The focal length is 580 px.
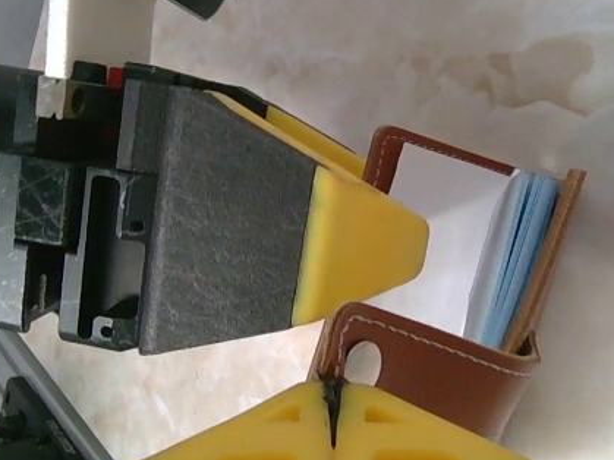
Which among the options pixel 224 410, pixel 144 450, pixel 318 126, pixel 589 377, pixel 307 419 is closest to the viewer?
pixel 307 419

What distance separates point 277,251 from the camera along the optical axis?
0.124 m

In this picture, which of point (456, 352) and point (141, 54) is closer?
point (456, 352)

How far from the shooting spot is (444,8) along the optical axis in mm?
230

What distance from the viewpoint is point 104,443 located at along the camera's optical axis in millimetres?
391

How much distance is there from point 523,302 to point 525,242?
1.6 cm

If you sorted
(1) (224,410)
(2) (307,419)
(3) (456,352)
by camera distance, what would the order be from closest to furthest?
(2) (307,419)
(3) (456,352)
(1) (224,410)

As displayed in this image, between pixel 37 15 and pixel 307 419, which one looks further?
pixel 37 15

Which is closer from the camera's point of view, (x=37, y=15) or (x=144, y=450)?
(x=144, y=450)

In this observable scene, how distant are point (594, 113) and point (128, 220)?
0.495ft

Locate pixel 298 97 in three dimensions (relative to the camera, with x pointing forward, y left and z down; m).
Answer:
(0.288, 0.004, -0.067)

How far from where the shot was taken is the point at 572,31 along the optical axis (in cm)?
19.3

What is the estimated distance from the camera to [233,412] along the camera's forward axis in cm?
30.3

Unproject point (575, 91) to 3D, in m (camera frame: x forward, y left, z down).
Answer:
(0.191, -0.092, -0.047)

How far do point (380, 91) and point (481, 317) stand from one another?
0.429 feet

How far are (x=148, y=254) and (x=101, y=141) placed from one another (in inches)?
1.70

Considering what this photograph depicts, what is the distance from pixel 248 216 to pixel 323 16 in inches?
7.44

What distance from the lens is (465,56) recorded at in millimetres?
222

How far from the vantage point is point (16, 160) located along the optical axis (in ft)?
0.425

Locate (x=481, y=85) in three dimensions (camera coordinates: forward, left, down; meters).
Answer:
(0.216, -0.067, -0.056)

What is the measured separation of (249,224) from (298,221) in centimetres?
1.0

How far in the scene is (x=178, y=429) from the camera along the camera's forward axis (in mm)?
335

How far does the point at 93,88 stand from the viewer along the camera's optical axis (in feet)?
0.462
